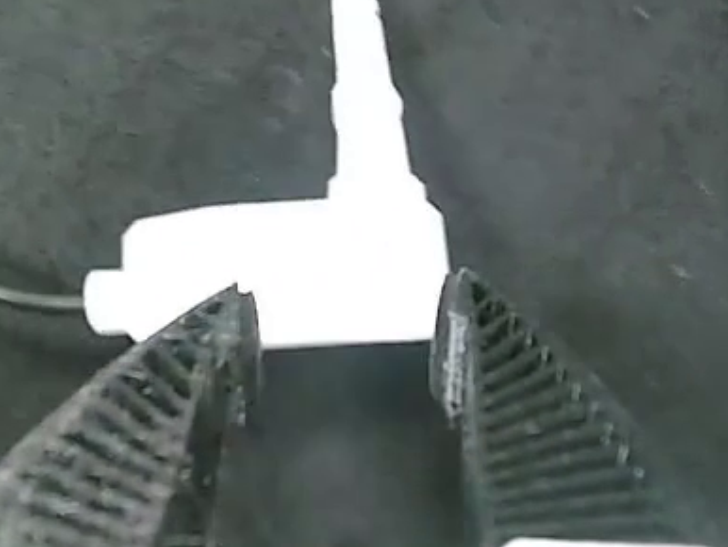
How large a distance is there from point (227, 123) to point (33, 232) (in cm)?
4.2

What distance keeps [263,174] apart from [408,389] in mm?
48

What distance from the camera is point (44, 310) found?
6.22 inches

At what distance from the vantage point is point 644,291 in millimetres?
158

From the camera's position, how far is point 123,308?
14.2cm

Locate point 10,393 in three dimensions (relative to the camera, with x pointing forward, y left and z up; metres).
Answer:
(0.158, 0.065, -0.022)

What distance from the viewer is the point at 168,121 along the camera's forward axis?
15.8cm

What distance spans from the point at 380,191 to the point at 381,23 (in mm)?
37

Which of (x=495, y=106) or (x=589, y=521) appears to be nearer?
(x=589, y=521)

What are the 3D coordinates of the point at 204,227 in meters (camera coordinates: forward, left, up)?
(0.139, 0.026, 0.008)

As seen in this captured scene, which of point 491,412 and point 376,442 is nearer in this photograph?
point 491,412

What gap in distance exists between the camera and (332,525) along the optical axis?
0.518 ft

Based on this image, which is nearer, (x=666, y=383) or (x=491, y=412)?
(x=491, y=412)

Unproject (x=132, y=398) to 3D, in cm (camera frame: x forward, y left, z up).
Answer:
(10.6, 2.8, -1.5)

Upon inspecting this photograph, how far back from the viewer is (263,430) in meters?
0.158

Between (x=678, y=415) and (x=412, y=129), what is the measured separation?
0.070m

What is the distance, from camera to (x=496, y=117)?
158 mm

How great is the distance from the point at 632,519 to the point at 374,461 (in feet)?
0.241

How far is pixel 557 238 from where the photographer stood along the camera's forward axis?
158 millimetres

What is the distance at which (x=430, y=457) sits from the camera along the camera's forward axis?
0.158 metres

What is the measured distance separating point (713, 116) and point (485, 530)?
0.103 meters
